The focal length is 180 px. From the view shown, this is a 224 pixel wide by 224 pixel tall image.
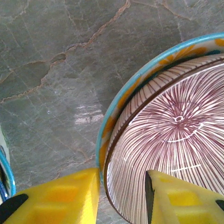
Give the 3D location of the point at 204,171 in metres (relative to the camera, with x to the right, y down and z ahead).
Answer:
(0.067, 0.043, 0.130)

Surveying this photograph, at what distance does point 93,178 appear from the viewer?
0.271ft

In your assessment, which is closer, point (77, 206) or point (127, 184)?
point (77, 206)

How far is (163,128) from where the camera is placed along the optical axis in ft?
0.409

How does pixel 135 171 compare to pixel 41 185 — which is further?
pixel 135 171

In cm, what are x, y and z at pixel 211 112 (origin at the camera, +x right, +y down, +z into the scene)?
(6.6, 0.0, 11.8)

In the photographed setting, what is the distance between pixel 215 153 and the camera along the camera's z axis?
128mm

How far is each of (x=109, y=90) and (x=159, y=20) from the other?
5.9cm

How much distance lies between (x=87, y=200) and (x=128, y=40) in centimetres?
9.9

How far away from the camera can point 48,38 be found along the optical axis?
0.384 ft

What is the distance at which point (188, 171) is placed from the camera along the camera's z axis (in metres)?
0.132

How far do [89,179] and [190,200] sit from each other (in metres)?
0.042

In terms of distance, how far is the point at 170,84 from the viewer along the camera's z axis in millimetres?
74

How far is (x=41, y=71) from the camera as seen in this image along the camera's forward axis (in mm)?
126

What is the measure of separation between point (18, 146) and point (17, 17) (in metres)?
0.097

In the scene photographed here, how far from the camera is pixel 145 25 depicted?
11.9 centimetres

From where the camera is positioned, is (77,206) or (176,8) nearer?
(77,206)
